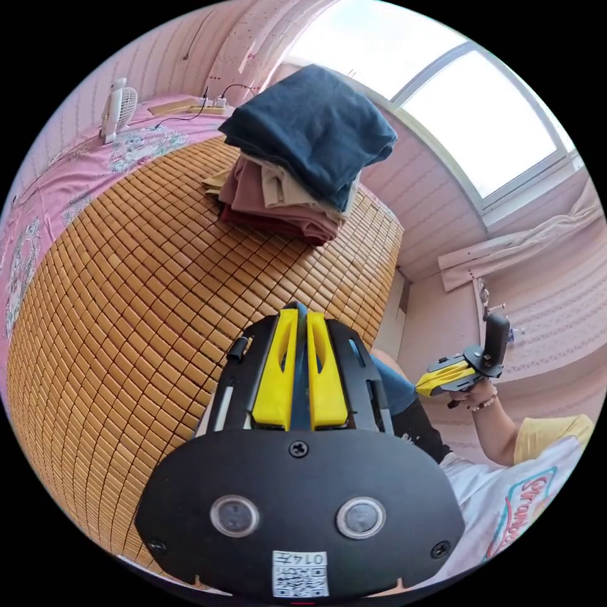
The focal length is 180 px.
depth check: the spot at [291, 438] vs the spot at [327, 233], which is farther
I think the spot at [327, 233].

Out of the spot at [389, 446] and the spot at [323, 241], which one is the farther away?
It would be the spot at [323, 241].

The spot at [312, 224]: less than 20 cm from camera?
nope

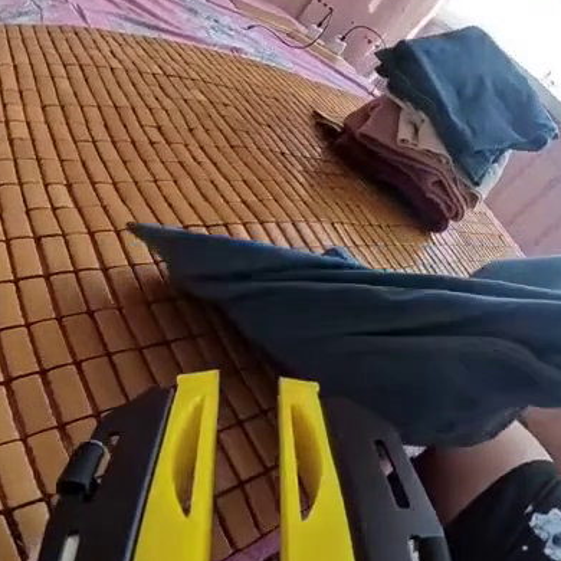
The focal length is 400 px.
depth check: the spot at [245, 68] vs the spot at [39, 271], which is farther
I think the spot at [245, 68].

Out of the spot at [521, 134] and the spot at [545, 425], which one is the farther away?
It would be the spot at [545, 425].

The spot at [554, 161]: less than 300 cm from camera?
yep

